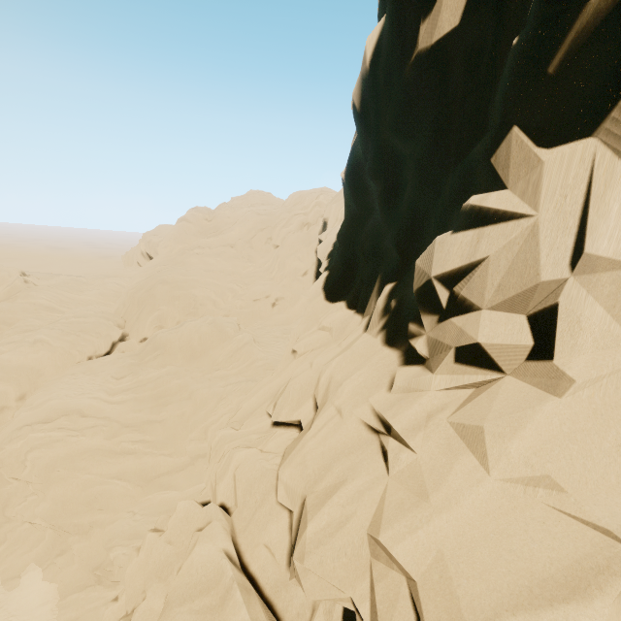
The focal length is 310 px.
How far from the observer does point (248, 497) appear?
6957 mm

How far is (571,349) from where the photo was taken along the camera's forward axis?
389cm

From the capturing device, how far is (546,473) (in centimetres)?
348

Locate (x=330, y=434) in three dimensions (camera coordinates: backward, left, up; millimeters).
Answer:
(-5988, -384, -2386)

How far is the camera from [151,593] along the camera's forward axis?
20.5 feet

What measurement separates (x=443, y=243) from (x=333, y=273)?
783 centimetres

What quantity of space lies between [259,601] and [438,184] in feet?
26.0

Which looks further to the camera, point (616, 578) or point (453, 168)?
point (453, 168)

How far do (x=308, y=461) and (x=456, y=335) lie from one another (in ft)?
11.4

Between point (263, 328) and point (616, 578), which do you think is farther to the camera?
point (263, 328)

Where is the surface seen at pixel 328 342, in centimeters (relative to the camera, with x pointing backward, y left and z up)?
(-1038, -60, -105)

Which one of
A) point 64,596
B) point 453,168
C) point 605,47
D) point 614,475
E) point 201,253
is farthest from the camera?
point 201,253

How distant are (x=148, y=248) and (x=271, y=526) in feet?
150

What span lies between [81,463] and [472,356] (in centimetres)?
2464

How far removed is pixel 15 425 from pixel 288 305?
2374 cm

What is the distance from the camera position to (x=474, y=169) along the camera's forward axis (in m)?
4.47

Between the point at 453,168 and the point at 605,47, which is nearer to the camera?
the point at 605,47

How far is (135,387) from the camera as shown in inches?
933

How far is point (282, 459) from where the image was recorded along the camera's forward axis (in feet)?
23.9

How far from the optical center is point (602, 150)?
3229mm

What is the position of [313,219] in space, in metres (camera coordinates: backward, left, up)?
(-36.69, -0.40, 10.72)

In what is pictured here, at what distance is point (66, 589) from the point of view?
1830 cm

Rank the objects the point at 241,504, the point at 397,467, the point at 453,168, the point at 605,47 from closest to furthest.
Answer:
the point at 605,47 → the point at 397,467 → the point at 453,168 → the point at 241,504
